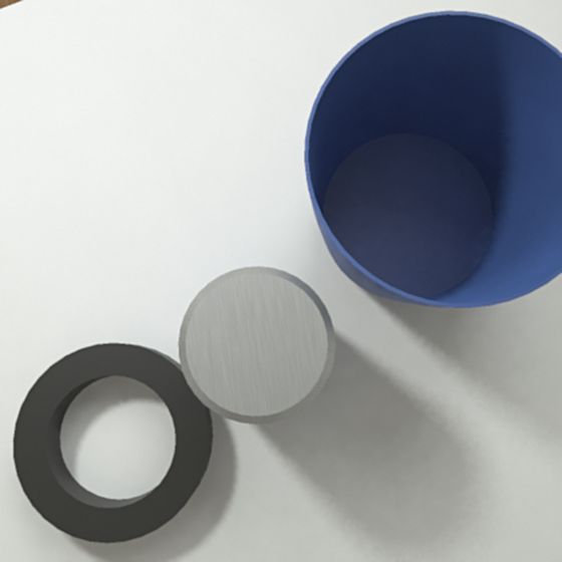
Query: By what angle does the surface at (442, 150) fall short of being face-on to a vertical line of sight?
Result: roughly 0°
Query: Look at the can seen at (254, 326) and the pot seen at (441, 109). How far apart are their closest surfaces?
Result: roughly 2 centimetres
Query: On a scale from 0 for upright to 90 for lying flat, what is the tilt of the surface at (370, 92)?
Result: roughly 7°
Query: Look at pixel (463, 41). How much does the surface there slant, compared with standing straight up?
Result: roughly 6°
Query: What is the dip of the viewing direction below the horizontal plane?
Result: roughly 83°
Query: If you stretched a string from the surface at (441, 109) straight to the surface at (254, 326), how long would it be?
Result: roughly 19 centimetres
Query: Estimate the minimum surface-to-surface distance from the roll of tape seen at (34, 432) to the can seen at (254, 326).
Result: roughly 1 centimetre
